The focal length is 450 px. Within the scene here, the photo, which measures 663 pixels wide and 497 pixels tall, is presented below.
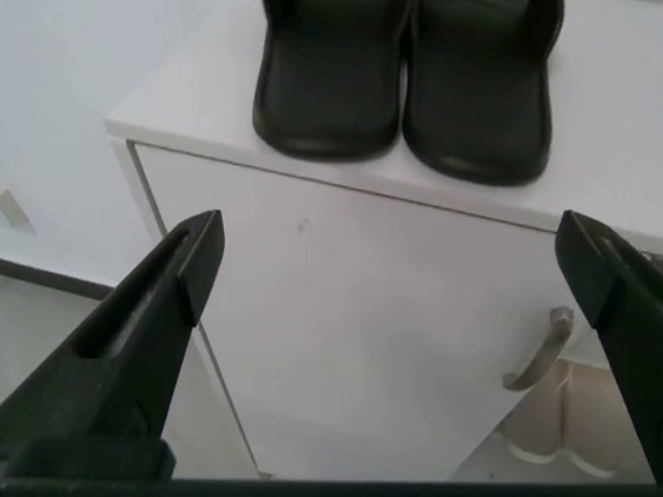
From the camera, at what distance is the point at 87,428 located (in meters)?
0.065

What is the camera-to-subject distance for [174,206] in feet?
0.916

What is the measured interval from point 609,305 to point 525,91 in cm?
17.4

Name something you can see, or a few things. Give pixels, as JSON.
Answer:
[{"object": "metal handle", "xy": [540, 362]}, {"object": "pale slipper", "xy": [546, 428]}]

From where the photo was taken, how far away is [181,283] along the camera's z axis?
10.3 centimetres

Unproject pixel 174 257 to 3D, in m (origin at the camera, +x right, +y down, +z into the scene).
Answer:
(-0.036, 0.002, 0.106)

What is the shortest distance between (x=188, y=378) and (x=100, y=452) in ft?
2.756

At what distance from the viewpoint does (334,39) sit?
0.262 metres

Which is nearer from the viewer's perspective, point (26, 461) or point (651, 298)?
point (26, 461)

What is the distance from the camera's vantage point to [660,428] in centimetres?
7.9

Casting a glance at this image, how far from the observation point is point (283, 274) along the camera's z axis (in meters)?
0.299

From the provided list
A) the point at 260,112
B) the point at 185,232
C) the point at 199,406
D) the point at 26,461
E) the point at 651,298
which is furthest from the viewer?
the point at 199,406

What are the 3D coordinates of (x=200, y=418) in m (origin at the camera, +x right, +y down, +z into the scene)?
(-0.226, 0.298, 0.804)

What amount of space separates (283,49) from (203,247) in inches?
7.03

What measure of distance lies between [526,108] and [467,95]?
0.102 ft

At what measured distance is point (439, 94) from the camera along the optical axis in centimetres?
23.4

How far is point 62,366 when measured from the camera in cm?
7.6

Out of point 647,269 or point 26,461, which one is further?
point 647,269
